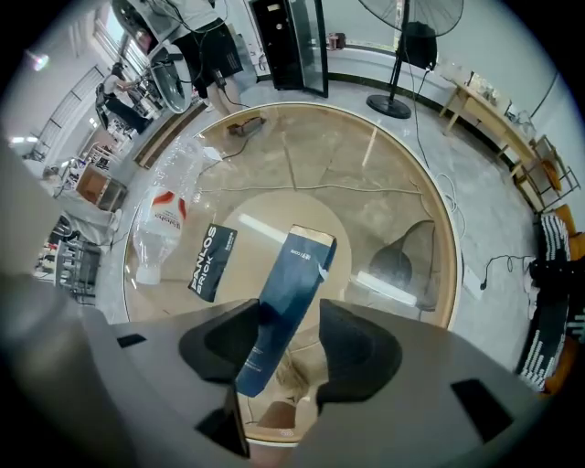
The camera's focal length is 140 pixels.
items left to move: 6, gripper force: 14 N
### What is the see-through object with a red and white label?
Bottle

### The spot at pixel x=189, y=192 nearer to the lens than the black packet seen at x=212, y=262? (Y/N)
N

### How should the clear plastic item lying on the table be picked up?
Grip it gently around the middle so the thin plastic doesn't crush.

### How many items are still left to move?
6 items

### From the camera's viewpoint, is the spot at pixel x=263, y=128 closer in than the spot at pixel x=261, y=244? (Y/N)
Y

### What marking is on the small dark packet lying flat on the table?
White printed lettering

